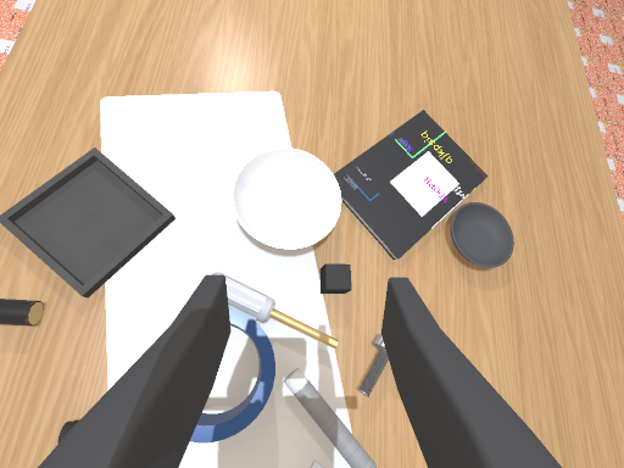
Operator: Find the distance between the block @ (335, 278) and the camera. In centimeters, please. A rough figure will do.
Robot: Somewhere near 33 cm.
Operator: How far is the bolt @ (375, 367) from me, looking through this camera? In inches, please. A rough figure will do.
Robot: It's 12 in away.
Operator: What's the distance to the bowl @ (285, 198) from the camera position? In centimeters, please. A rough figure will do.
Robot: Somewhere near 37 cm.
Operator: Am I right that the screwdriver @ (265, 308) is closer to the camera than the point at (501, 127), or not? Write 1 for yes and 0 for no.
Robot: 1
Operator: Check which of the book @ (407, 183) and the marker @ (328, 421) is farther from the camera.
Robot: The book is the farther one.
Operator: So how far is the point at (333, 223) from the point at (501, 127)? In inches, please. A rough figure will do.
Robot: They're about 12 in apart.
